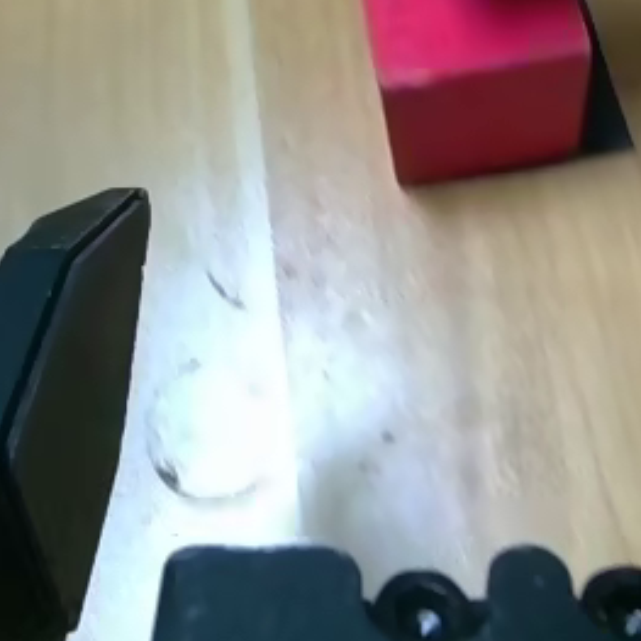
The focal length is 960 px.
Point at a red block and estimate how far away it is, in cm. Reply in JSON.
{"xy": [483, 52], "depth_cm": 17.6}
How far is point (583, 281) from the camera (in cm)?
19.1
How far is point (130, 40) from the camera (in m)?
0.237
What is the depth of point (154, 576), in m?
0.175
